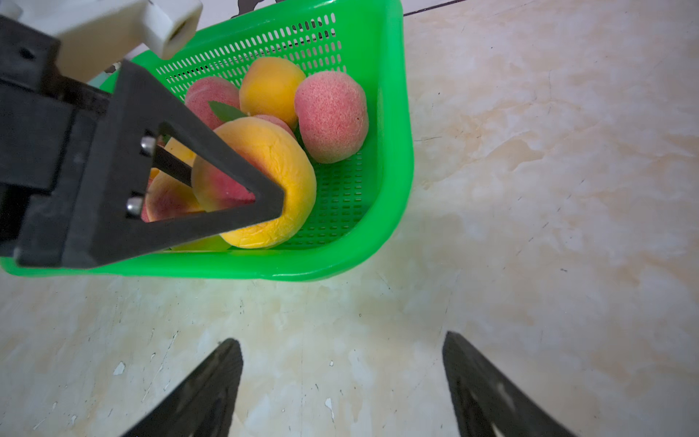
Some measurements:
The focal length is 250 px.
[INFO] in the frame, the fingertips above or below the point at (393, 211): below
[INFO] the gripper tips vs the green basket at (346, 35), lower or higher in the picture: lower
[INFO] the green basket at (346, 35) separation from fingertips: 27.6 cm
